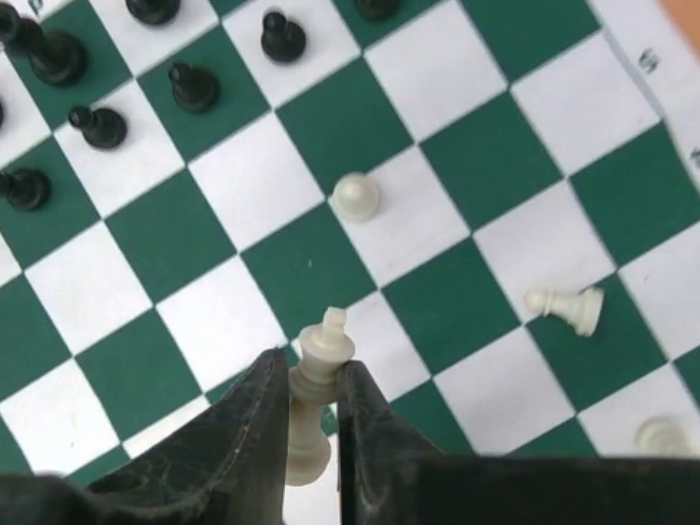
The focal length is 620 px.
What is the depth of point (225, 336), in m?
0.224
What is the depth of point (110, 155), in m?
0.224
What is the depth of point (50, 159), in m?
0.226
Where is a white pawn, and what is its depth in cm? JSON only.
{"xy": [357, 196], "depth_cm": 21.3}
